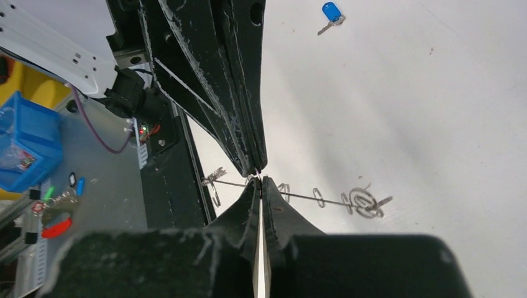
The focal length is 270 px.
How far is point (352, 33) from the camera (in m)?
0.443
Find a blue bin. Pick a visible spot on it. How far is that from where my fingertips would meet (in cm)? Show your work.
Where the fingertips would meet: pixel (261, 183), depth ≈ 14.9 cm
Blue bin: pixel (30, 122), depth ≈ 72.9 cm
Forward = object depth - fingertip depth = 72.9 - 14.9 = 58.0 cm
Right of the fingertips ≈ -64.0 cm
Down from the fingertips ≈ -9.7 cm
Straight-line distance = √(forward² + right² + down²) = √(58.0² + (-64.0)² + (-9.7)²) = 86.9 cm
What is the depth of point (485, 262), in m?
0.282
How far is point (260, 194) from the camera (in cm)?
11.5
